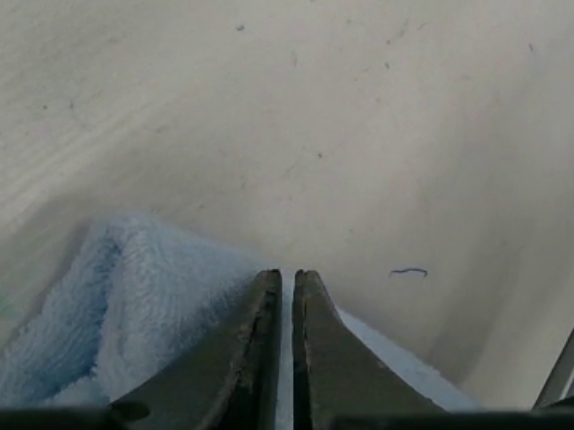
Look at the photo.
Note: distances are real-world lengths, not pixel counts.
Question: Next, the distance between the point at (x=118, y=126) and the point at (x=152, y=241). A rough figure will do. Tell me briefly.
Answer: Just about 3 centimeters.

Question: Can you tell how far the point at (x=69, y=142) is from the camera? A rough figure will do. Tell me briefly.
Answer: 14 centimeters.

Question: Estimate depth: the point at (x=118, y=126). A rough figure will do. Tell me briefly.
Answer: About 15 centimeters.

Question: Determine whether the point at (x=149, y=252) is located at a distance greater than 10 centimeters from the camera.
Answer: Yes.

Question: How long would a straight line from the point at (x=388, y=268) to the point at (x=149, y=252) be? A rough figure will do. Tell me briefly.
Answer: I get 11 centimeters.

